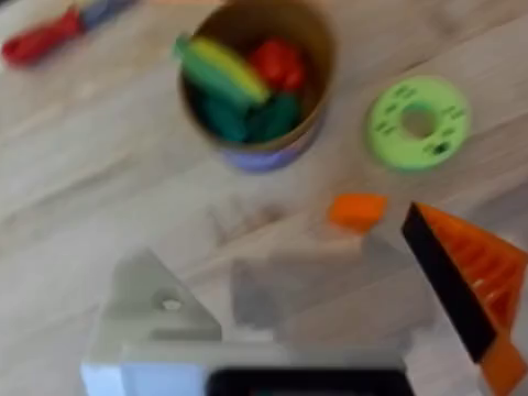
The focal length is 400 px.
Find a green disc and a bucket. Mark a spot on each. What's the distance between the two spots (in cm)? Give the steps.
Green disc: pixel (424, 99), depth ≈ 38.9 cm
Bucket: pixel (248, 21), depth ≈ 38.0 cm
Difference in the image plane ≈ 18.6 cm
Depth difference = 38.9 - 38.0 = 0.9 cm
Total distance = √(difference in the image plane² + depth difference²) = √(18.6² + 0.9²) = 18.6 cm
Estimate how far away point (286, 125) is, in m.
0.368
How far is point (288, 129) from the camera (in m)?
0.370
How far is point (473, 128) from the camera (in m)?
0.394
